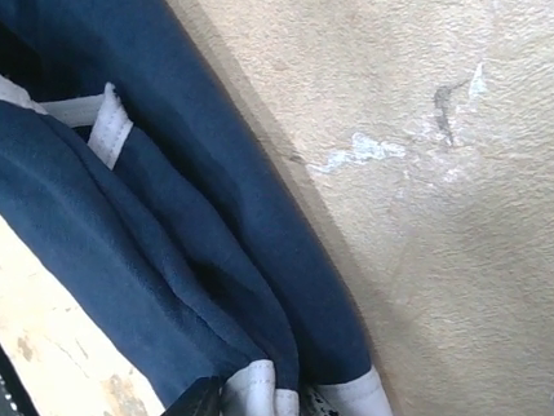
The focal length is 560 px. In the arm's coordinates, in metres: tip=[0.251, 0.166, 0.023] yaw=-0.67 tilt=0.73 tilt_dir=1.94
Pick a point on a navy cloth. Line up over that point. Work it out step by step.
Navy cloth: at (172, 238)
Spot straight below the gripper: (289, 360)
Gap right in the image: about -0.025 m
Gap up in the image: about 0.038 m
Image right, in the arm's axes = (cos(yaw), sin(yaw)) = (cos(-0.67), sin(-0.67)) = (0.784, -0.621)
Image up, in the arm's axes = (-sin(yaw), cos(yaw)) = (0.621, 0.784)
Move = gap right * image right + gap up * image up = -0.025 * (0.784, -0.621) + 0.038 * (0.621, 0.784) = (0.004, 0.045) m
New position = tip + move = (0.251, 0.166) + (0.004, 0.045) = (0.255, 0.211) m
Length of the move = sqrt(0.004^2 + 0.045^2) = 0.045 m
Lined up before moving (within 0.02 m)? 0.045 >= 0.02, so no
